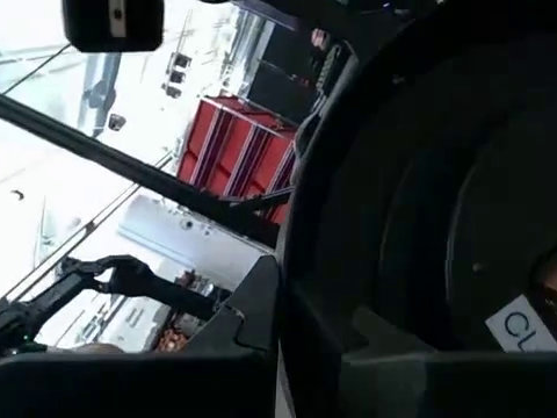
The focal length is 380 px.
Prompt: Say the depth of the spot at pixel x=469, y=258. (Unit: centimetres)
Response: Around 12.6cm

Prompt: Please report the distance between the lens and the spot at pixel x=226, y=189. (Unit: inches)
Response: Around 146.7in

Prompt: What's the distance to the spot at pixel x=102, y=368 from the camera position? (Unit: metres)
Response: Around 0.032m

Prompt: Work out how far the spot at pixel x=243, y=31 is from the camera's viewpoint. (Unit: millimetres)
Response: Around 3524mm

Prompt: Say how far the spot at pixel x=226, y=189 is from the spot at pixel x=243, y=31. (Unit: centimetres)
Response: Around 150.5cm

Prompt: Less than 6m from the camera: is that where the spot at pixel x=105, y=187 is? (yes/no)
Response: Yes

